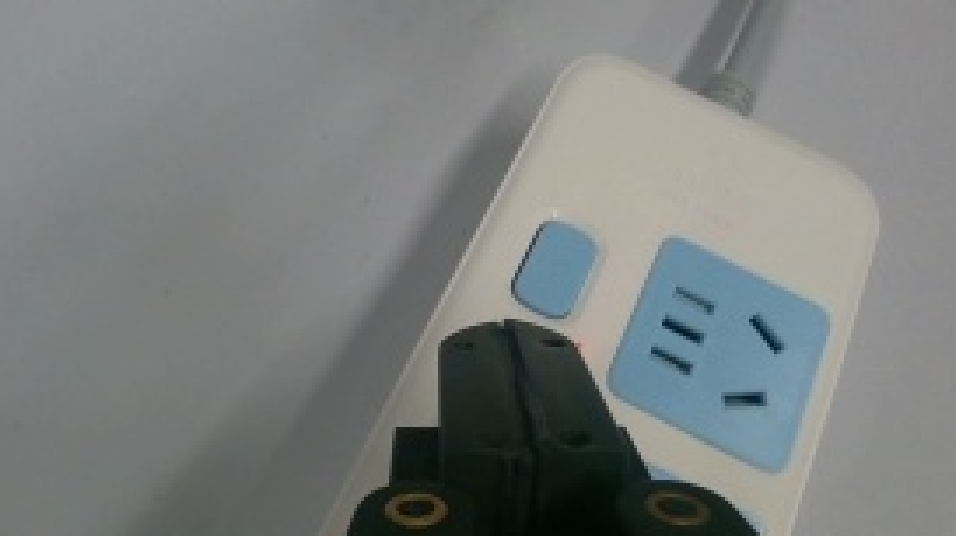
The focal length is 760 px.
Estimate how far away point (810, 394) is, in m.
0.135
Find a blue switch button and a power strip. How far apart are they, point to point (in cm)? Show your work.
Blue switch button: at (551, 275), depth ≈ 13.7 cm
Power strip: at (674, 239), depth ≈ 14.1 cm
Gap in the image plane ≈ 2.4 cm
Depth gap = 14.1 − 13.7 = 0.4 cm
Distance = √(gap in the image plane² + depth gap²) = √(2.4² + 0.4²) = 2.4 cm
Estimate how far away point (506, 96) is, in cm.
18.2
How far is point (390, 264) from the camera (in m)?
0.165
